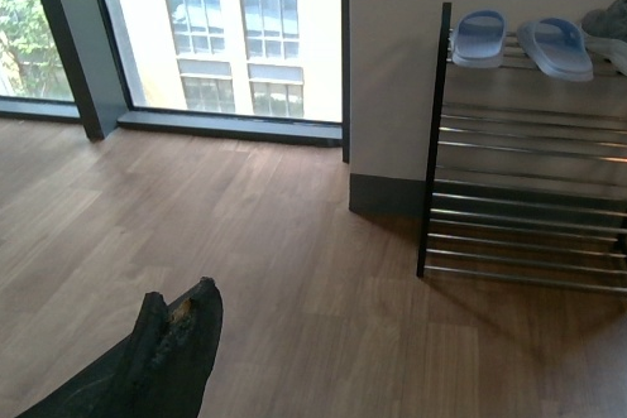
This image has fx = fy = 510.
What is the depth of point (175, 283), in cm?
108.1
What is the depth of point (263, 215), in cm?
128.5
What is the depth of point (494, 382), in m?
0.880
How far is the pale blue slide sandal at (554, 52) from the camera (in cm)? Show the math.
True size ≈ 9.1 cm
Edge pixels: (532, 60), (583, 42)
Apparent size = √((583 − 532)² + (60 − 42)²) = 54 px
Distance from the camera = focal length × true size / apparent size = 510 × 9.1 / 54 = 85.9 cm
